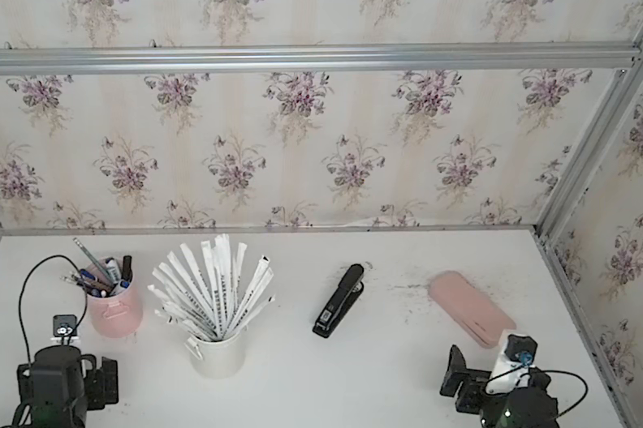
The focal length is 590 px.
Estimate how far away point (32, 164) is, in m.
1.141
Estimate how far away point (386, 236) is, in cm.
125.4
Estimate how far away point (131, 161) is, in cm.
115.2
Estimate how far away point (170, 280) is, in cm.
92.2
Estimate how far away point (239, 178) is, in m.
1.188
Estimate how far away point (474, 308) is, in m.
1.107
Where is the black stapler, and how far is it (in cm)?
(325, 325), 105.6 cm
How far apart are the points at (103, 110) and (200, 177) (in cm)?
22.8
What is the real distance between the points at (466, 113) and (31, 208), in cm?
87.6
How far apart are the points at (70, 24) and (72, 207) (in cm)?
39.2
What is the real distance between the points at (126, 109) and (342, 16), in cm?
40.0
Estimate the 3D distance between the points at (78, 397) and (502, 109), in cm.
88.4
